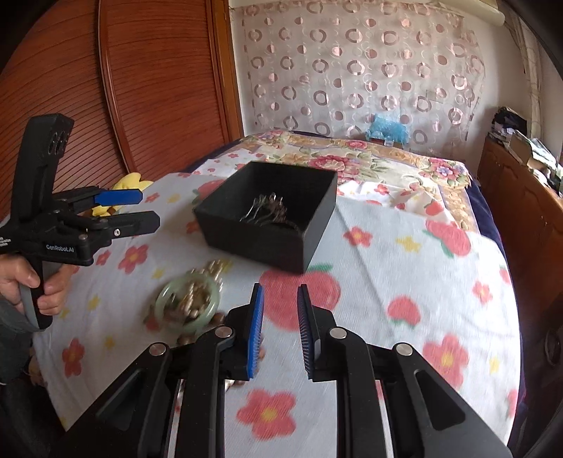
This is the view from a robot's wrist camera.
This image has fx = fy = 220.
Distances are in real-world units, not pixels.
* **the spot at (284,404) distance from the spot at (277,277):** 123 mm.
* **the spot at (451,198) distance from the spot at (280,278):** 978 mm.
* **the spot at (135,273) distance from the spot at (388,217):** 342 mm.
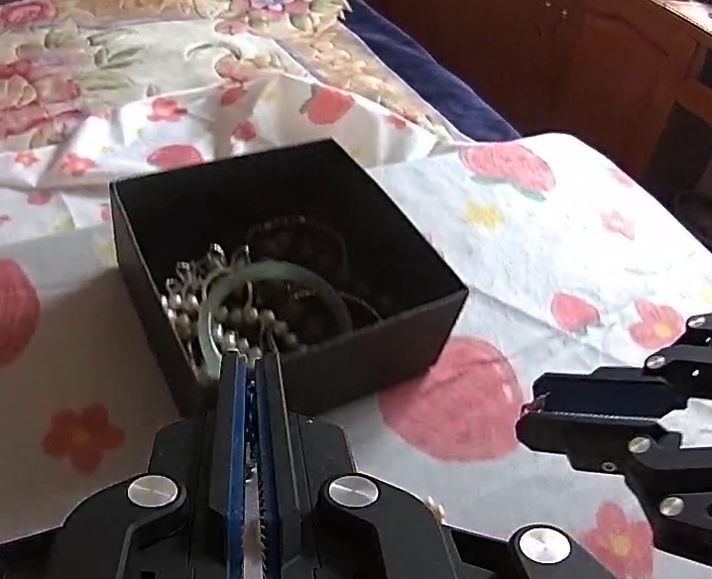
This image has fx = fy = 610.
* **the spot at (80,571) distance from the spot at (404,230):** 248 mm.
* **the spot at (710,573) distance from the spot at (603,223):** 260 mm.
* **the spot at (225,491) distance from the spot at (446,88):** 1142 mm.
